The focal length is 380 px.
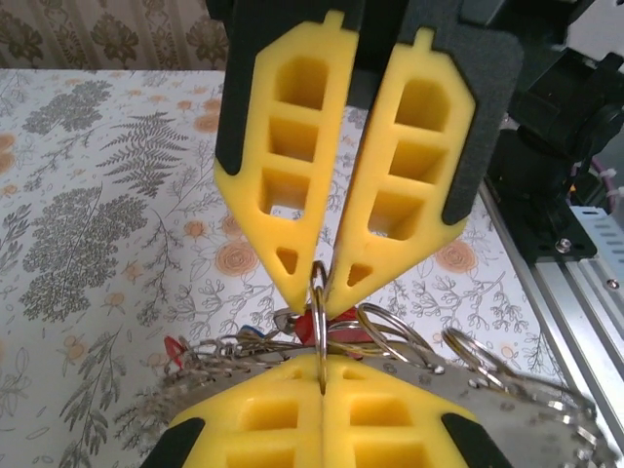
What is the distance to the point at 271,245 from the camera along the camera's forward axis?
0.085 metres

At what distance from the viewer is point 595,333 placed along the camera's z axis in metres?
0.311

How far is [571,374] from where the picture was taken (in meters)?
0.288

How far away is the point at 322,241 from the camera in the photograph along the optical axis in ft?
1.191

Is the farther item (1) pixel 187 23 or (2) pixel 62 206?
(1) pixel 187 23

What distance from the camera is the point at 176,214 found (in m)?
0.377

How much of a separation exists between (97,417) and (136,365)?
4.0cm

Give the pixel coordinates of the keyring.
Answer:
(397, 332)

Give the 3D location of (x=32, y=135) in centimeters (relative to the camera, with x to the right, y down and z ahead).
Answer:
(-33.9, -11.9, 45.0)

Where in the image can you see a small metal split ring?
(320, 314)

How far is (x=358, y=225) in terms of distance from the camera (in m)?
0.083

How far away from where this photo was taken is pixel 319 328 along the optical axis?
8.6cm

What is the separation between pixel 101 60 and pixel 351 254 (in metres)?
0.680

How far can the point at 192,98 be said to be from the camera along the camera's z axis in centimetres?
51.3

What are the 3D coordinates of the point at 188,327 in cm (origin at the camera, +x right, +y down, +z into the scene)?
(-10.1, 7.4, 30.1)

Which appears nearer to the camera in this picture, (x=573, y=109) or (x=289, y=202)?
(x=289, y=202)

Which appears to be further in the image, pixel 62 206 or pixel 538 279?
pixel 62 206

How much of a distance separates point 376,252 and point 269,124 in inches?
1.43

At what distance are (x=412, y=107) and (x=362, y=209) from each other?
26 millimetres
